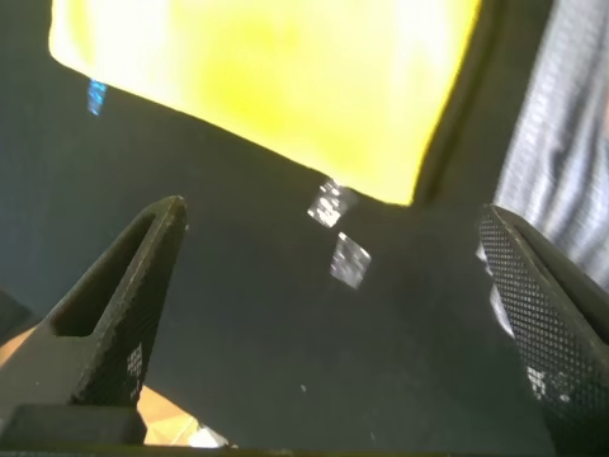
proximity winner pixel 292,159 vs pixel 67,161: pixel 292,159
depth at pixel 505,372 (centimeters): 21.6
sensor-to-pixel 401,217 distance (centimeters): 22.5
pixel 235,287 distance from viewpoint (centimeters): 28.0
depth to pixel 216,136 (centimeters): 26.5
